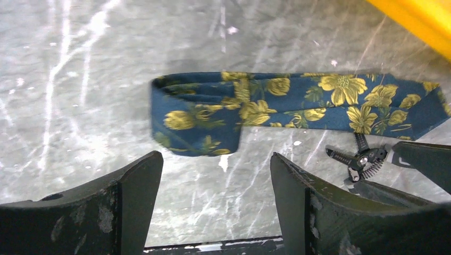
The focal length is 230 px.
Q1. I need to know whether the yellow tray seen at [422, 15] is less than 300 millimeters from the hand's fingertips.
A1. Yes

